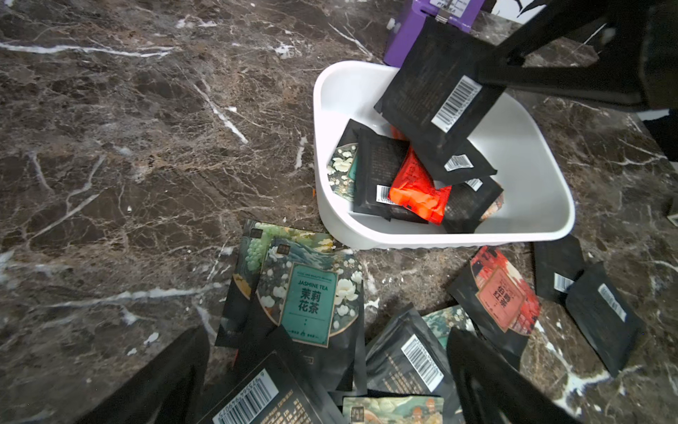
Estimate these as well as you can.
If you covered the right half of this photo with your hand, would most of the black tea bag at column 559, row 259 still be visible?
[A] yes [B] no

[B]

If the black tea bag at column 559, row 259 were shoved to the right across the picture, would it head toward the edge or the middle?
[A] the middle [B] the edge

[B]

